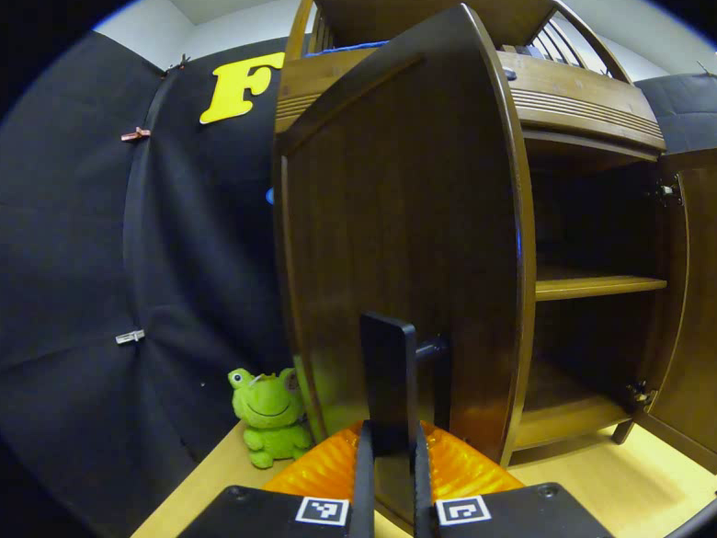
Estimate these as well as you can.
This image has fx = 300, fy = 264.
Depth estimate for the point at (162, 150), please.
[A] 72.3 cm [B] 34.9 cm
A
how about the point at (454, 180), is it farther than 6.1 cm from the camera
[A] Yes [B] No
A
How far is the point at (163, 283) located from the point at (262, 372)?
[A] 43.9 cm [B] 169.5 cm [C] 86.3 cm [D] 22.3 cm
A
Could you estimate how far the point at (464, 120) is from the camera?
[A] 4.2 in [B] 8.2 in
A
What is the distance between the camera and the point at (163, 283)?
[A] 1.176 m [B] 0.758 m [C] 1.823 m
B
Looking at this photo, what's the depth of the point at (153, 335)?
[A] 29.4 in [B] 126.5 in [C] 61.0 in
A
